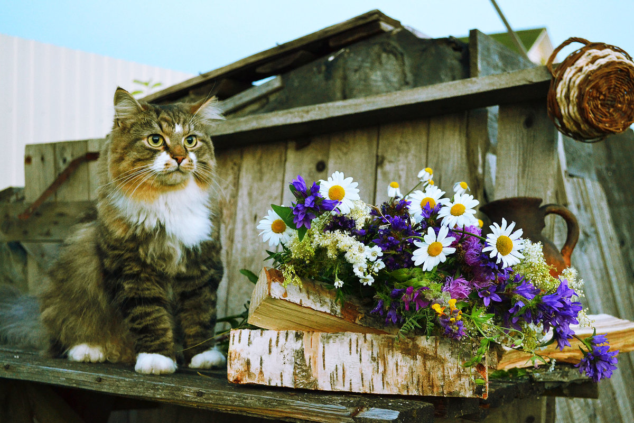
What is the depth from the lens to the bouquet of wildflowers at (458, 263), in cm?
86.5
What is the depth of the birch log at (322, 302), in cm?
86.8
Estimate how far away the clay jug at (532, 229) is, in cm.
106.9
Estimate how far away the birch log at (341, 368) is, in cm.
85.4
